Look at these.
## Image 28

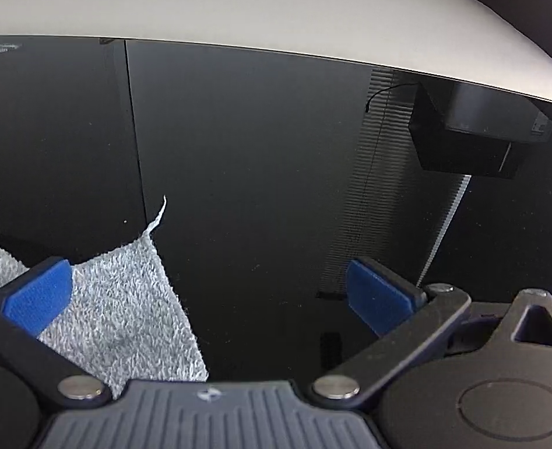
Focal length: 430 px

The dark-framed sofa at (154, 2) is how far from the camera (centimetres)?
The depth is 53.5 centimeters.
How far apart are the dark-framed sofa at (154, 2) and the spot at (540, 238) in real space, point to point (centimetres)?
Close to 55.6 centimeters.
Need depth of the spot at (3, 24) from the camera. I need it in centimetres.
Close to 46.5 centimeters.
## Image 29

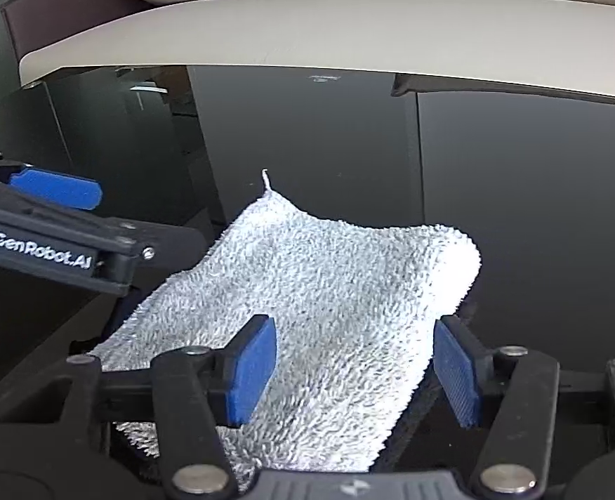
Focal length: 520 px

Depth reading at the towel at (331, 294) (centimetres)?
It's about 23.0 centimeters away.
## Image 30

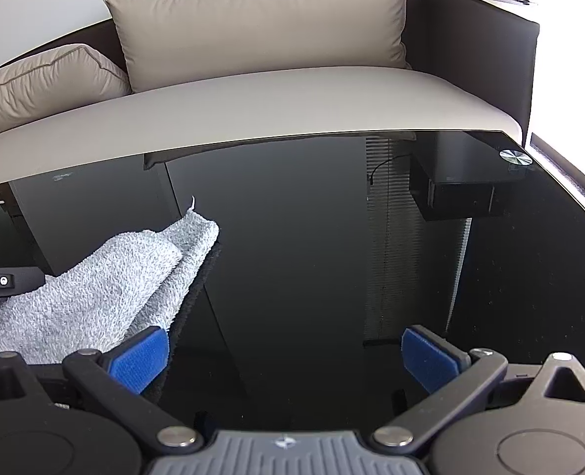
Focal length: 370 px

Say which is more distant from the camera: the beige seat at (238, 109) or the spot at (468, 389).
The more distant is the beige seat at (238, 109).
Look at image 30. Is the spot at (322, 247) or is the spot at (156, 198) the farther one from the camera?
My answer is the spot at (156, 198).
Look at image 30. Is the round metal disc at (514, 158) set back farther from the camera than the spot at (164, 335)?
yes
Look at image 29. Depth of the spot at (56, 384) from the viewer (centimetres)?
Close to 8.5 centimeters.
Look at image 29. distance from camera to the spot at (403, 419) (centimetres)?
The camera is 19.4 centimeters from the spot at (403, 419).
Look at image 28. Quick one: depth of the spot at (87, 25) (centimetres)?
About 46.9 centimeters from the camera.
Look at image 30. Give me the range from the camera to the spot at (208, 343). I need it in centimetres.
Depth: 19.2 centimeters.
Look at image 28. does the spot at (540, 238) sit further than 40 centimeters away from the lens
no
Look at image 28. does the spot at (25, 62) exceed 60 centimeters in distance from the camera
no
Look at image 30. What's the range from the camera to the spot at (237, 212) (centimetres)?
The camera is 30.2 centimeters from the spot at (237, 212).
